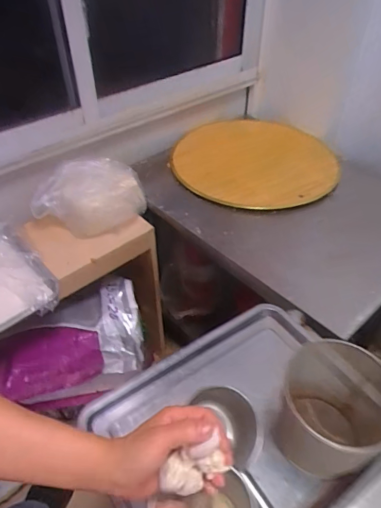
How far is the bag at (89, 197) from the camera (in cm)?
103.6
